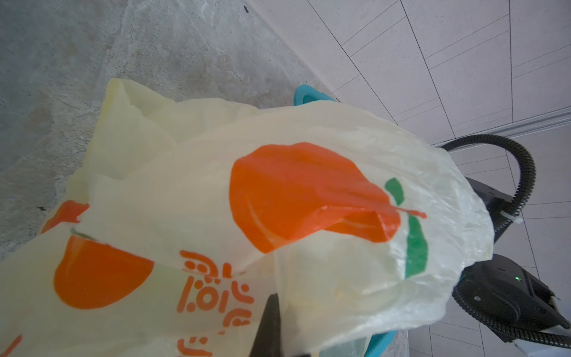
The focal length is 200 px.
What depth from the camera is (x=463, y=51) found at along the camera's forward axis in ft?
1.48

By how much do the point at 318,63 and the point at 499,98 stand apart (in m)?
0.53

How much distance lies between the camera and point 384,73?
0.52m

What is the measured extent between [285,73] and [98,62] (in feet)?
1.00

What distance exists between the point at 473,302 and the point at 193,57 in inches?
18.82

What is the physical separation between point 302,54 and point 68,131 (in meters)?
0.46

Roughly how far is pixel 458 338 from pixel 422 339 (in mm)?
102

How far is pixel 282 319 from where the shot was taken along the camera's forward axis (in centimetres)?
8.2

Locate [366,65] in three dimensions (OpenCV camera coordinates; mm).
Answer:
(222, -283, 501)

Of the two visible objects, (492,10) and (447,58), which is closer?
(492,10)

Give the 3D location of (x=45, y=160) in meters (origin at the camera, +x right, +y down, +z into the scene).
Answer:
(-0.195, -0.021, 0.166)

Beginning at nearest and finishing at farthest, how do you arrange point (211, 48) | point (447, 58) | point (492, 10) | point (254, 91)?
point (211, 48) → point (254, 91) → point (492, 10) → point (447, 58)

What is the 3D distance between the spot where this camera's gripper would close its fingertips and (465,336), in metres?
0.88

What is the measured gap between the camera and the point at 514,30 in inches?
16.12

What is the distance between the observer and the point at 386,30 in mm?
424

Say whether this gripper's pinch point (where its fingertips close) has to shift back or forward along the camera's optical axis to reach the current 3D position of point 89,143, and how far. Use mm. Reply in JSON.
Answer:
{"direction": "forward", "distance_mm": 90}

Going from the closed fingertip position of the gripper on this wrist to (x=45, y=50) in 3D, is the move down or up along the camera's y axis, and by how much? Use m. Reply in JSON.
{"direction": "up", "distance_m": 0.164}

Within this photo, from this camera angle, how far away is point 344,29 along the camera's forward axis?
428 millimetres

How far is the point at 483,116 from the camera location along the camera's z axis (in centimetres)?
62.2

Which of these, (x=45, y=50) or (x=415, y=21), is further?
(x=415, y=21)

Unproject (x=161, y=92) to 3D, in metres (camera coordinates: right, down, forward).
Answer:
(-0.140, -0.104, 0.237)

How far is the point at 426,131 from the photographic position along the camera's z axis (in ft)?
2.30

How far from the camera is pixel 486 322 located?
0.814ft

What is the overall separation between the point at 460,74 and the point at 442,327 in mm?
725

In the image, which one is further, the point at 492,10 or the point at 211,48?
the point at 492,10

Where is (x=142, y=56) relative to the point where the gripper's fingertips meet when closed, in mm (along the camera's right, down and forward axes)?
(-157, -191, 135)

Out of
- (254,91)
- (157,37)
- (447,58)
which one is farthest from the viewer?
(447,58)
